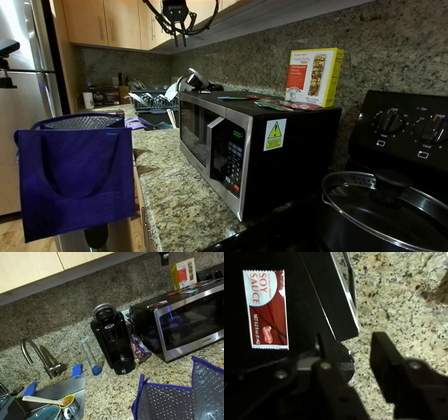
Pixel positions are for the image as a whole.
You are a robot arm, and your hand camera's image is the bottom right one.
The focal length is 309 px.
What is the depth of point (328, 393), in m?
0.099
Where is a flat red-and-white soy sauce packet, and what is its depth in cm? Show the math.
Location: (268, 321)
Opposite edges: (248, 310), (286, 308)
Apparent span = sqrt((286 - 248)^2 + (310 - 308)^2) = 38 px
True span ≈ 4.3 cm
Depth = focal length * true span / apparent span = 309 * 4.3 / 38 = 35.0 cm
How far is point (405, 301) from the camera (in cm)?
62.4
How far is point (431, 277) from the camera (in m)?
0.597
